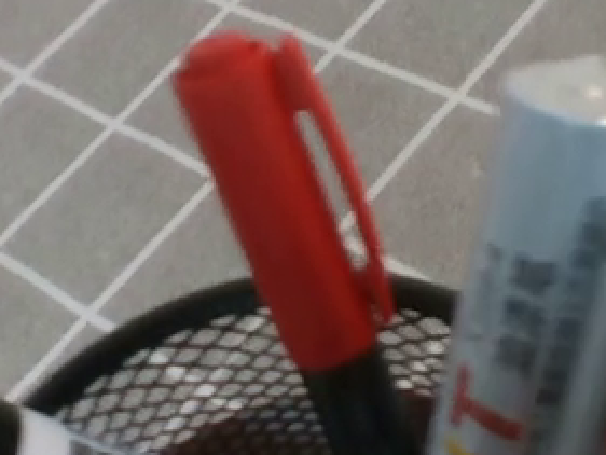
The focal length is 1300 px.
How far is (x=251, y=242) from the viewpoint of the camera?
0.491ft

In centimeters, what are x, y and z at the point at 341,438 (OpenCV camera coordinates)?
(0.5, 2.6, 15.9)

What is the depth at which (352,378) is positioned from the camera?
0.505ft

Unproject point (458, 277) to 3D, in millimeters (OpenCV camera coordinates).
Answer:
(34, 11, 285)

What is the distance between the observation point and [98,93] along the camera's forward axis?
0.353 meters

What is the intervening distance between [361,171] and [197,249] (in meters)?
0.043

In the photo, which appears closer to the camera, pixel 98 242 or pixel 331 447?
pixel 331 447

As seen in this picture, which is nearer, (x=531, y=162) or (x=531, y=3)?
(x=531, y=162)

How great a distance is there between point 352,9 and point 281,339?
7.85 inches

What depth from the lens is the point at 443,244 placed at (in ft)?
0.957

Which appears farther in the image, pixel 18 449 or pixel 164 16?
pixel 164 16

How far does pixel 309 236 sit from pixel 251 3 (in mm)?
220

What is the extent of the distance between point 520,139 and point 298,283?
0.038 m

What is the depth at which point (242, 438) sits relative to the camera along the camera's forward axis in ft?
0.581

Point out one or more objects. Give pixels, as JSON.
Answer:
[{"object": "pen holder", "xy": [195, 389]}]

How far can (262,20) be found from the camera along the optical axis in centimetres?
35.3

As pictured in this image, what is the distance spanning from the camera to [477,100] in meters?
0.315

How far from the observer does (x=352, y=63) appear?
13.15 inches
